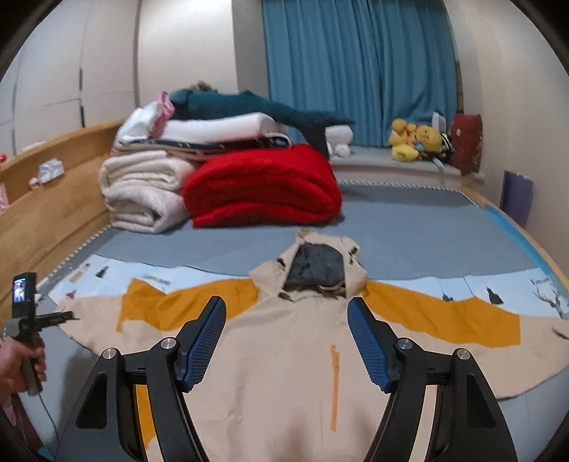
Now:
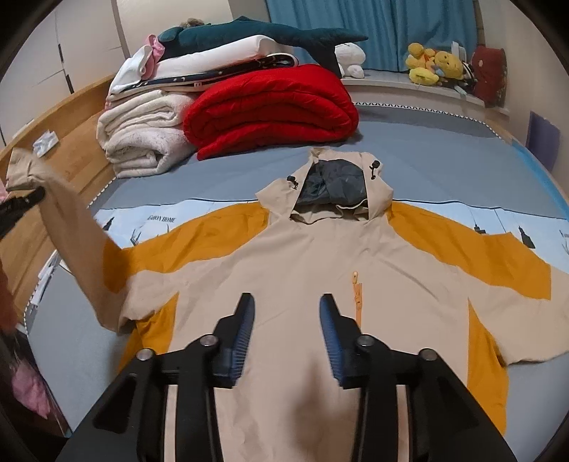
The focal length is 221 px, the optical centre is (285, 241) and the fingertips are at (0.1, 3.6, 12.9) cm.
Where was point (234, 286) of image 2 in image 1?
[228, 352]
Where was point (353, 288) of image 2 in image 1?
[331, 355]
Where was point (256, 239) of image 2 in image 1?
[249, 312]
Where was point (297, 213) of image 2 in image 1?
[285, 292]
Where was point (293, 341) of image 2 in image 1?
[280, 399]
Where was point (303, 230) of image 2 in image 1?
[290, 307]
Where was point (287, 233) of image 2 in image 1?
[275, 309]
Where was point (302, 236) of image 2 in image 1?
[288, 312]
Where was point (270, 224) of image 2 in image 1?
[261, 300]
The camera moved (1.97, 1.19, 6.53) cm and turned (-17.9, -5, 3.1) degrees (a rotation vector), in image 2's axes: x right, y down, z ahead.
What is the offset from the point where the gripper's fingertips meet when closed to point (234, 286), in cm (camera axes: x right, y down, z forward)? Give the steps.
In image 1: (228, 352)
Lens distortion: too large to triangulate
Estimated depth ~ 32.9 cm
Right of the camera ~ -7.9 cm
Down from the camera ~ 7.1 cm
Offset = (right, down, depth) - fingertips = (-7.9, 7.1, 32.9) - (0.1, 3.6, 12.9) = (-8.0, 3.5, 20.0) cm
Is that point where the fingertips would close? no
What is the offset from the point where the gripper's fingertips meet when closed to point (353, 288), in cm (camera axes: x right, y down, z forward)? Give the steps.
In image 1: (331, 355)
Lens distortion: too large to triangulate
Estimated depth ~ 30.1 cm
Right of the camera ~ 9.8 cm
Down from the camera ~ 6.8 cm
Offset = (right, down, depth) - fingertips = (9.8, 6.8, 30.1) - (0.1, 3.6, 12.9) = (9.7, 3.2, 17.2) cm
Is that point where the fingertips would close? no
